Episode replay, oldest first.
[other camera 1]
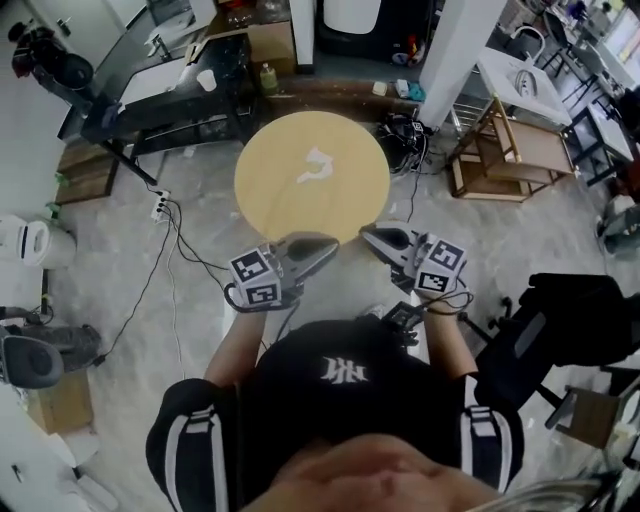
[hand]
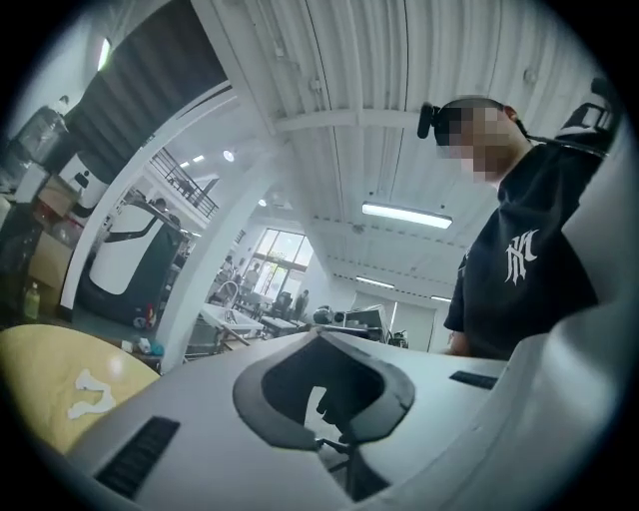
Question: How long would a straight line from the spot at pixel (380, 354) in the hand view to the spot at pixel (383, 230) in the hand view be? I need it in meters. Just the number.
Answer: 2.86

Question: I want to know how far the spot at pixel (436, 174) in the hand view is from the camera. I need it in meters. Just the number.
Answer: 1.35

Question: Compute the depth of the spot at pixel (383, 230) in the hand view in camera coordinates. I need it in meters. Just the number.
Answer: 2.63

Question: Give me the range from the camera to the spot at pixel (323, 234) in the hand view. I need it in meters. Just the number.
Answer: 3.49

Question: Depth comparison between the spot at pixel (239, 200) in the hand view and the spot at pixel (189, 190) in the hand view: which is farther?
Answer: spot at pixel (189, 190) in the hand view

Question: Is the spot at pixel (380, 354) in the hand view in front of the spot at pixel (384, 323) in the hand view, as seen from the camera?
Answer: Yes.

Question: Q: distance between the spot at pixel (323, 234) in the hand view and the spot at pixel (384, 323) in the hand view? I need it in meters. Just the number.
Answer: 3.32

